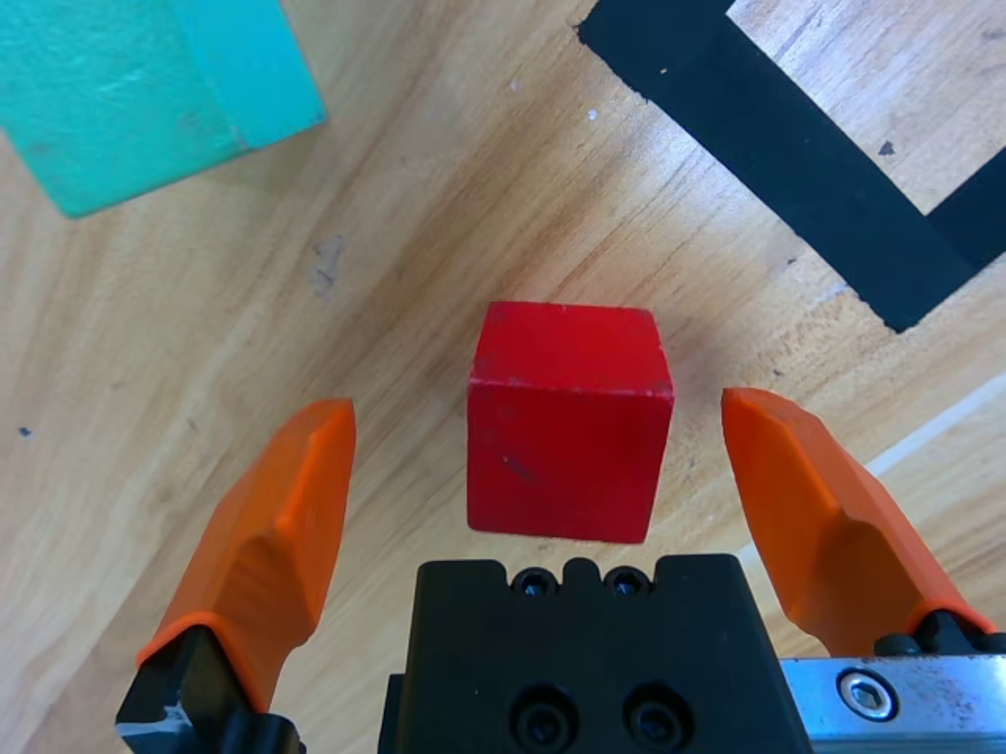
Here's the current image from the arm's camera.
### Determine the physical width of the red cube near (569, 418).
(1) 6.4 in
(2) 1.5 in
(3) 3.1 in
(2)

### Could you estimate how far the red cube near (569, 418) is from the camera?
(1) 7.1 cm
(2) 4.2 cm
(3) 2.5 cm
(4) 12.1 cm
(4)

